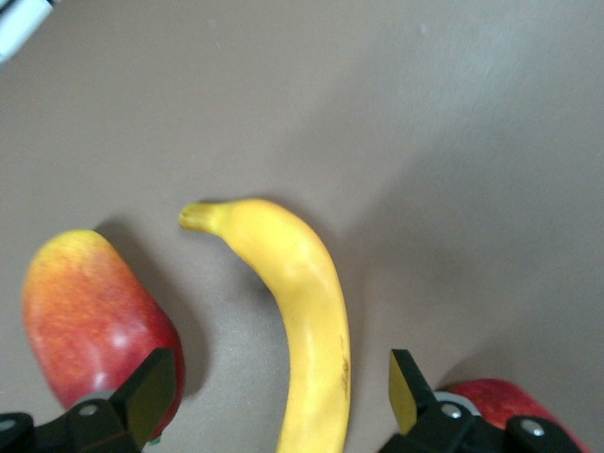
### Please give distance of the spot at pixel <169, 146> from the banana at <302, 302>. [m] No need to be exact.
0.13 meters.

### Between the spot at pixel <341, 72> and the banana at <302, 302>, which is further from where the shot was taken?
The spot at pixel <341, 72>.

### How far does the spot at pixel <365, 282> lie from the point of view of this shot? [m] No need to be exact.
0.22 meters.

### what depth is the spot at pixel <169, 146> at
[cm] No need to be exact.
23 centimeters.

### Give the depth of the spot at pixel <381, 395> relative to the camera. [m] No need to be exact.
0.22 meters.

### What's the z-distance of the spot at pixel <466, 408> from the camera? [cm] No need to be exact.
11 centimeters.

